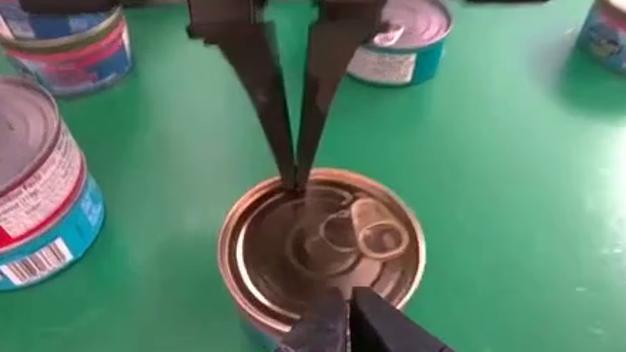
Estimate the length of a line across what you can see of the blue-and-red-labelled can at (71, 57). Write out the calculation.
Physical span ~ 7.1 cm
Edge pixels: (19, 70), (129, 45)
Apparent span = sqrt((129 - 19)**2 + (70 - 45)**2) = 113 px
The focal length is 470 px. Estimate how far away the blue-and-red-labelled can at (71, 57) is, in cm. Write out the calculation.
Depth = focal length * physical span / apparent span = 470 * 7.1 / 113 = 29.5 cm
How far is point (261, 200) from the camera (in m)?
0.203
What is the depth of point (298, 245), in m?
0.189
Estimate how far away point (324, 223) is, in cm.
19.5
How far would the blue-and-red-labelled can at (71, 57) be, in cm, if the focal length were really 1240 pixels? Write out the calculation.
Depth = focal length * physical span / apparent span = 1240 * 7.1 / 113 = 77.9 cm
